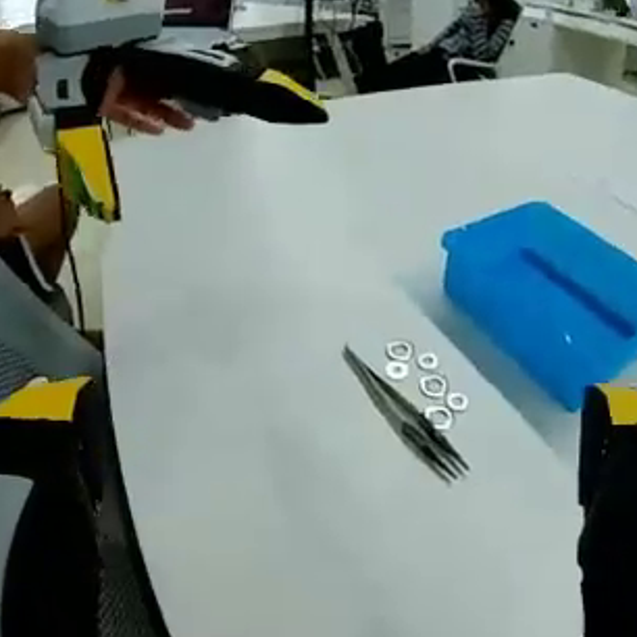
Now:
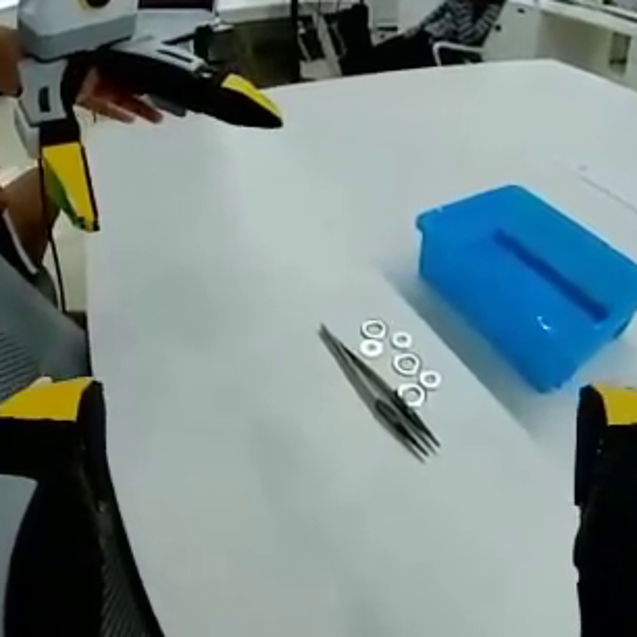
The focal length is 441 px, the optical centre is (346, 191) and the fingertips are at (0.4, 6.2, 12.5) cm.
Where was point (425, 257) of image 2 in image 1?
[450, 275]
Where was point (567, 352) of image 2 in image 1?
[595, 370]
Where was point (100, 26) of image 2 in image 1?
[125, 19]
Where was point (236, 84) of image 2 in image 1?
[274, 78]
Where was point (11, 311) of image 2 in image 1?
[24, 329]
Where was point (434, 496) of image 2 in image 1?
[457, 516]
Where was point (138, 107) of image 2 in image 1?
[166, 113]
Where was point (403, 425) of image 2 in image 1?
[430, 448]
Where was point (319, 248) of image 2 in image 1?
[343, 267]
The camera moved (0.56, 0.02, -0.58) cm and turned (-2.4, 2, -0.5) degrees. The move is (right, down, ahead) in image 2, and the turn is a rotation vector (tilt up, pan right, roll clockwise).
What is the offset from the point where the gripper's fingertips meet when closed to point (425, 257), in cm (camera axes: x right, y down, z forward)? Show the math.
Same point in image 1: (450, 275)
Lens distortion: small
Without the rotation = (450, 275) rotated by (2.4, -2, 0.5) degrees = (433, 256)
Disparity in x = 433 − 425 = 8 px, too small to triangulate
Depth ≈ 34.3 cm
Right of the camera ≈ 6.3 cm
Down from the camera ≈ 5.2 cm
From the fingertips = (right, down, depth) − fingertips = (6.3, 5.2, 34.3) − (0.4, 6.2, 12.5) = (5.9, -1.0, 21.8) cm
Would the fingertips close on that exact spot? no
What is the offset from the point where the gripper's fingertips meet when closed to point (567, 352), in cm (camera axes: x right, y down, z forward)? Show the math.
Same point in image 1: (595, 370)
Lens distortion: too large to triangulate
Depth ≈ 22.5 cm
Right of the camera ≈ 13.1 cm
Down from the camera ≈ 9.6 cm
From the fingertips = (right, down, depth) − fingertips = (13.1, 9.6, 22.5) − (0.4, 6.2, 12.5) = (12.7, 3.4, 10.0) cm
Would the fingertips close on that exact spot? no
